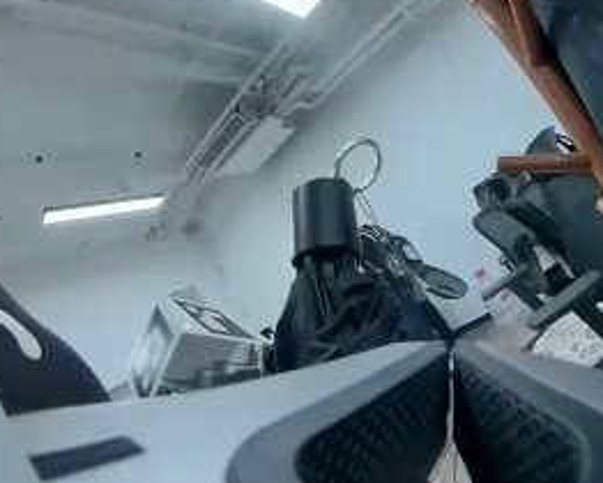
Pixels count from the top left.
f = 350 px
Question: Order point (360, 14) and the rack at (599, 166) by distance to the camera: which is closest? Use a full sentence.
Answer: Of point (360, 14) and the rack at (599, 166), the lower depth value goes to the rack at (599, 166).

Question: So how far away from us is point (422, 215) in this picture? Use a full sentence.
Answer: Point (422, 215) lies at roughly 3.32 meters from the camera.

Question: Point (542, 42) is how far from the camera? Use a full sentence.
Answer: The photo places point (542, 42) at a depth of 0.22 meters.

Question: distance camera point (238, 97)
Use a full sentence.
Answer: The photo places point (238, 97) at a depth of 3.33 meters.

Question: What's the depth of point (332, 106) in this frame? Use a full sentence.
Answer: In camera coordinates, point (332, 106) has a depth of 3.77 meters.

